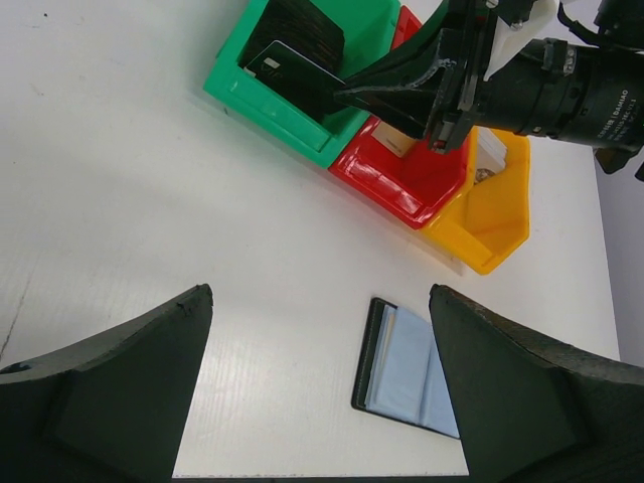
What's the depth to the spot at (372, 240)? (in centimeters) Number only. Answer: 39.4
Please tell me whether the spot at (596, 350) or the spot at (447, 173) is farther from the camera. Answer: spot at (596, 350)
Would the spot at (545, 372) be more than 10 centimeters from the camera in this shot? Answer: No
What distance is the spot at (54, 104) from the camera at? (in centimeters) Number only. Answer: 25.0
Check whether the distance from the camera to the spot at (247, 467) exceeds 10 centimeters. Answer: Yes
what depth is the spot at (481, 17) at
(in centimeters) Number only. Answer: 21.2
